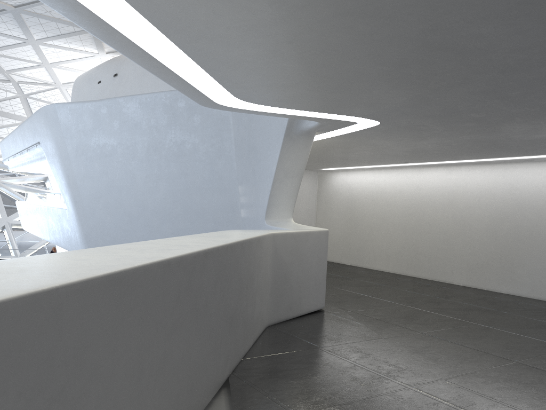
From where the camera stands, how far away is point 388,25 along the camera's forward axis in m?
4.34

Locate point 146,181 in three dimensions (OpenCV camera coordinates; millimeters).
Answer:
(-4267, -803, 15999)

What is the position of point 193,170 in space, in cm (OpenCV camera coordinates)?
(-251, -109, 1499)

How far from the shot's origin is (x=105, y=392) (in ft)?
9.34

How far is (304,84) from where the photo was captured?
6.40 m

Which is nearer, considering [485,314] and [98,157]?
[485,314]

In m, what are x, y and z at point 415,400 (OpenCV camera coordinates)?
(1.63, 2.23, 5.42)

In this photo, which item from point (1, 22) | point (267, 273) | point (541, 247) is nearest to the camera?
point (267, 273)

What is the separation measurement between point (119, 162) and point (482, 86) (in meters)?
13.2

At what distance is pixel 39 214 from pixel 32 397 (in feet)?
83.0

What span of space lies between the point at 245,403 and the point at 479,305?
844cm

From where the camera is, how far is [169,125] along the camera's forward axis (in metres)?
15.5

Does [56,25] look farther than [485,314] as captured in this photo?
Yes

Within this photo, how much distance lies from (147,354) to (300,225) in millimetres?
8077

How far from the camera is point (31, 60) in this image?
127 ft

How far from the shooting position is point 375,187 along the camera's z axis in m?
18.1

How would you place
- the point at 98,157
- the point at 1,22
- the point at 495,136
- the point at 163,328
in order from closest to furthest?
1. the point at 163,328
2. the point at 495,136
3. the point at 98,157
4. the point at 1,22

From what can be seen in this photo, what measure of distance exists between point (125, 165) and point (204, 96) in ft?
33.8

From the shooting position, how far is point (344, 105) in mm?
7718

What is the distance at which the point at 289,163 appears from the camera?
36.5ft

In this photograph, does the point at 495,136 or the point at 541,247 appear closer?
the point at 495,136

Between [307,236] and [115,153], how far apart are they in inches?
393

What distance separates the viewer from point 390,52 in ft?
16.6
